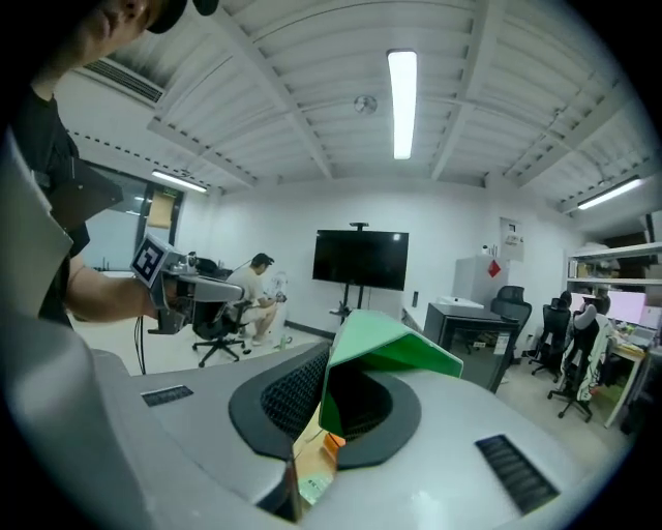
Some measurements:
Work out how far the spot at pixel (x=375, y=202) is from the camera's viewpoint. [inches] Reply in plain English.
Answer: The depth of the spot at pixel (x=375, y=202) is 146.8 in.
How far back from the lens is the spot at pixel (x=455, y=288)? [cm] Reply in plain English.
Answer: The spot at pixel (x=455, y=288) has a depth from the camera of 286.5 cm.
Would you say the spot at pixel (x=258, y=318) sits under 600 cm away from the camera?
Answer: yes
